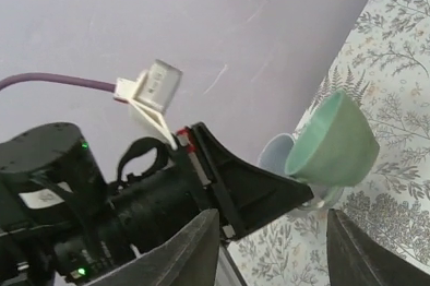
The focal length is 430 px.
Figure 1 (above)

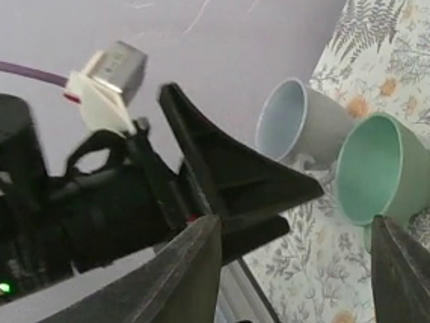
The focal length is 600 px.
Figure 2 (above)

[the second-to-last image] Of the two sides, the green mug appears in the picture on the right.
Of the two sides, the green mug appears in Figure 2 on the right.
